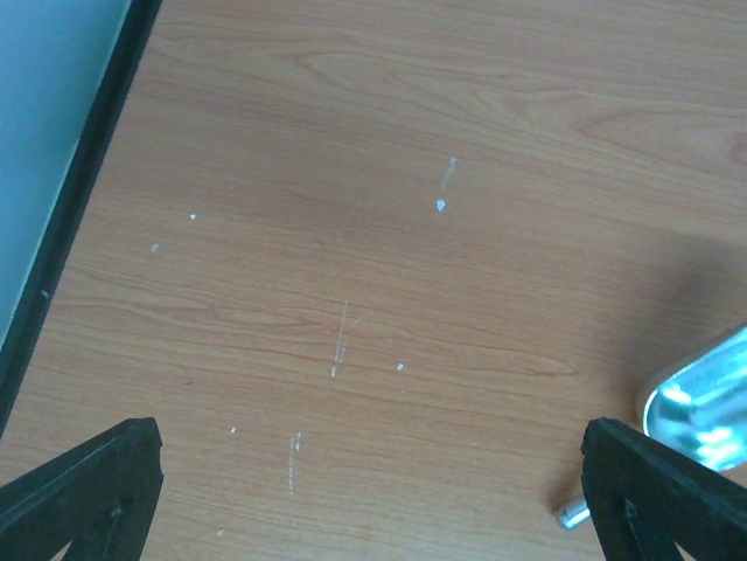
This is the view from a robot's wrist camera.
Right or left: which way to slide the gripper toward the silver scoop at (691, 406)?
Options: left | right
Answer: right
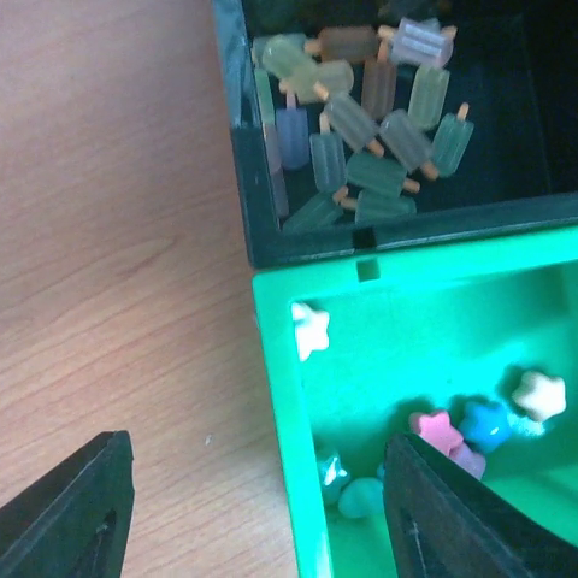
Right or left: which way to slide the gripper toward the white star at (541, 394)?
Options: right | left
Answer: right
